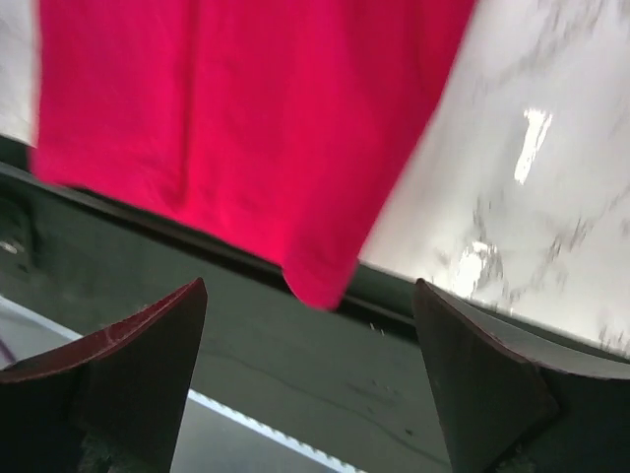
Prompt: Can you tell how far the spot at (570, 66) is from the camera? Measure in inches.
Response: The spot at (570, 66) appears at a camera distance of 5.9 inches.

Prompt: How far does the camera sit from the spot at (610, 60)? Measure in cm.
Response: In this image, the depth of the spot at (610, 60) is roughly 14.6 centimeters.

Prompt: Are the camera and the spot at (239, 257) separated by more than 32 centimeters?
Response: no

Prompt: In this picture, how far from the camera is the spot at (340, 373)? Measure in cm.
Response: The spot at (340, 373) lies at roughly 24.2 centimeters from the camera.

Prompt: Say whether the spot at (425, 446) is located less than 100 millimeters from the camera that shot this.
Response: no

